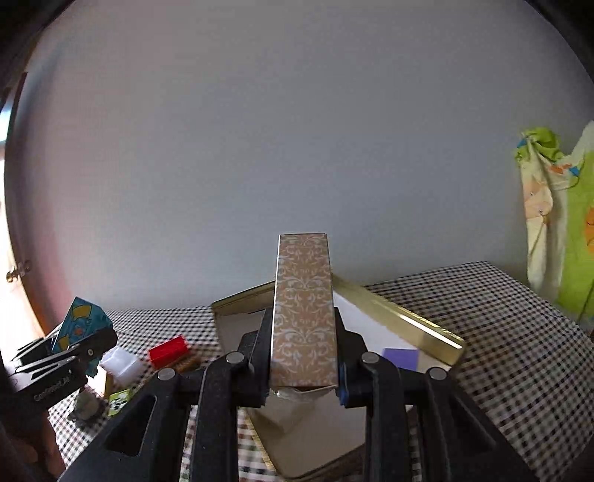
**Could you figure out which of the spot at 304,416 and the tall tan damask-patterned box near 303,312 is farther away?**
the spot at 304,416

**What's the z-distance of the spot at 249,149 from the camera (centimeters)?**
32.5 centimeters

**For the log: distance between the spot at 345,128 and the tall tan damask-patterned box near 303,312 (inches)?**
12.7 inches

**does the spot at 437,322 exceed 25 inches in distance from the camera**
no

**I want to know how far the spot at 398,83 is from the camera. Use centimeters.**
27.9 centimeters

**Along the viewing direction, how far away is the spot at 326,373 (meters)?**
0.079 meters

